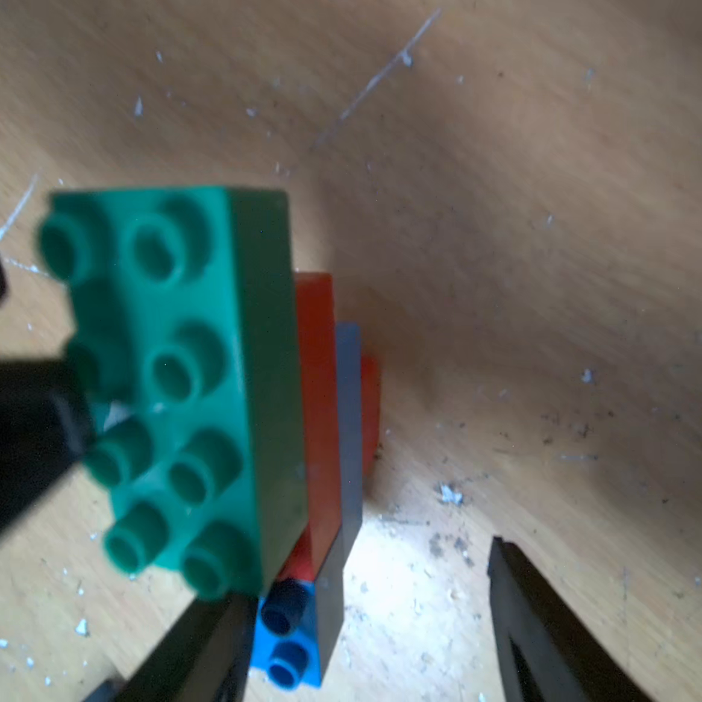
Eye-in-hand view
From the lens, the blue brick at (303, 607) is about 0.09 meters away.
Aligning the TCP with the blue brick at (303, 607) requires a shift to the left.
